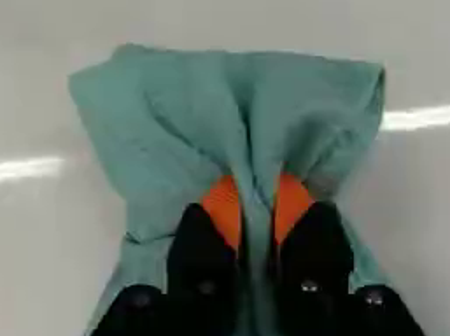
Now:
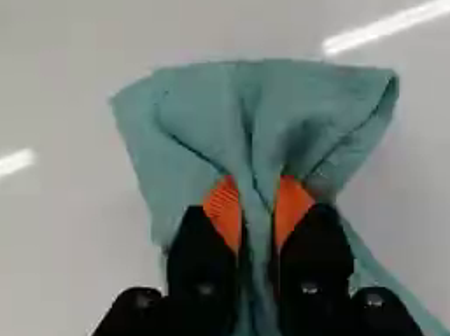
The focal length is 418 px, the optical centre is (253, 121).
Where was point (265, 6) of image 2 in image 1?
out of view
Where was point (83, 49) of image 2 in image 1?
hidden
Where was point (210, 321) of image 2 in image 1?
on the gripper
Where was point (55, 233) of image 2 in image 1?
out of view
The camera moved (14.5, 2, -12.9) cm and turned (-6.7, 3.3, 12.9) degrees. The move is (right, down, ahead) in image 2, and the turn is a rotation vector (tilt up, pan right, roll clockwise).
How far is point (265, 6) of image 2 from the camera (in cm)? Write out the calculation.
Match in image 1: out of view, so can't triangulate
Estimated depth ≈ 37.0 cm
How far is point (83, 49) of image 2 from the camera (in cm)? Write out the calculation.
Match in image 1: hidden, so can't triangulate
Estimated depth ≈ 37.3 cm
